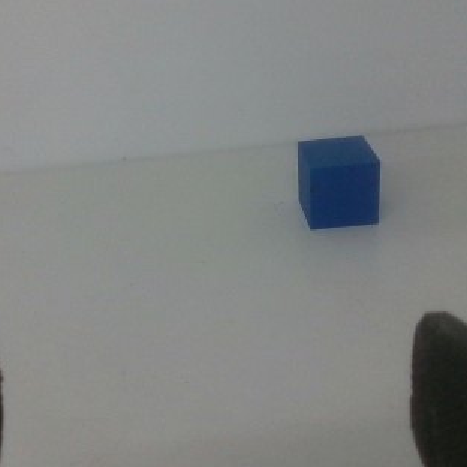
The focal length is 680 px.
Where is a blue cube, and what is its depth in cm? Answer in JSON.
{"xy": [337, 160], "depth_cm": 48.2}
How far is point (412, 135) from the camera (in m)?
0.632
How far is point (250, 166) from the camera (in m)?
0.605
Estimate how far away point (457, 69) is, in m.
0.618
